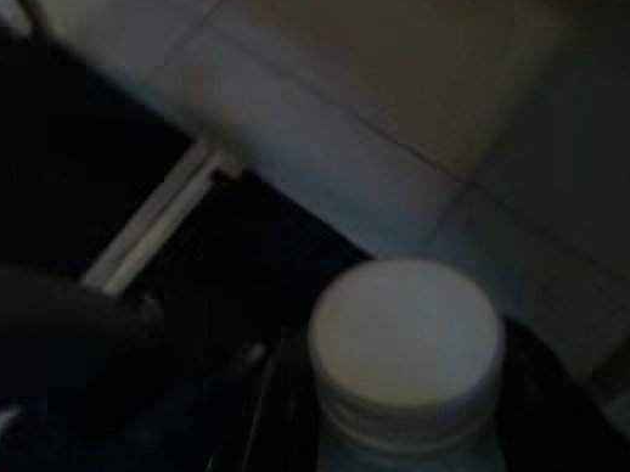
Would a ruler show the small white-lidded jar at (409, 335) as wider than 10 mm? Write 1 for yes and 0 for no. 1
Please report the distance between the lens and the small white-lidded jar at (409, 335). Roughly 0.08 m.
